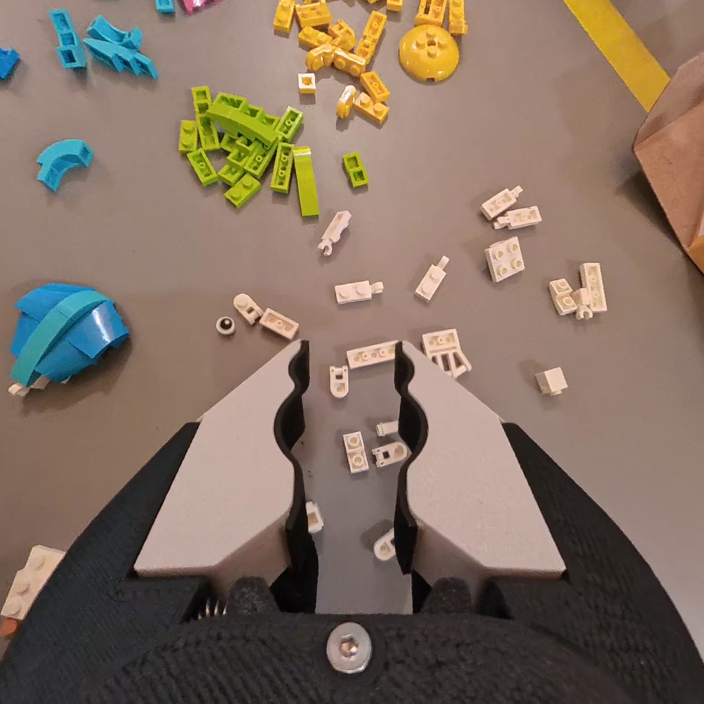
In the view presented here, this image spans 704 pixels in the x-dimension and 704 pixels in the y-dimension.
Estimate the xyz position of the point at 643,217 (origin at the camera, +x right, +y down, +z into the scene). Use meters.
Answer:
(0.149, -0.067, 0.203)

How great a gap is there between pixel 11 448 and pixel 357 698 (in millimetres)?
185

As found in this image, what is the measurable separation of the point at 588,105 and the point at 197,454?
0.257 metres

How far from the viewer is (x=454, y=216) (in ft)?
0.646

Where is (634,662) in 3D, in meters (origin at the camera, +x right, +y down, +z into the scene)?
(0.038, 0.042, 0.049)

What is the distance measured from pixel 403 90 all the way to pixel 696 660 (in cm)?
24.0

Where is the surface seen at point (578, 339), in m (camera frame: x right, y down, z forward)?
(0.109, -0.005, 0.186)

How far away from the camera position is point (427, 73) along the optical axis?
0.690 ft

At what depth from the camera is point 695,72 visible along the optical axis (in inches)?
7.39

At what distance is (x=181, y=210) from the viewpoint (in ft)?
0.621

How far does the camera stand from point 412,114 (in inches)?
8.21

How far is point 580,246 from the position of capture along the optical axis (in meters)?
0.197

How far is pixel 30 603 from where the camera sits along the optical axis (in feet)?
0.463

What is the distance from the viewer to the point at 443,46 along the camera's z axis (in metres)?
0.210

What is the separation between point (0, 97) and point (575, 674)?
29.5 centimetres

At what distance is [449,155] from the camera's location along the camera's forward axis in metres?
0.204
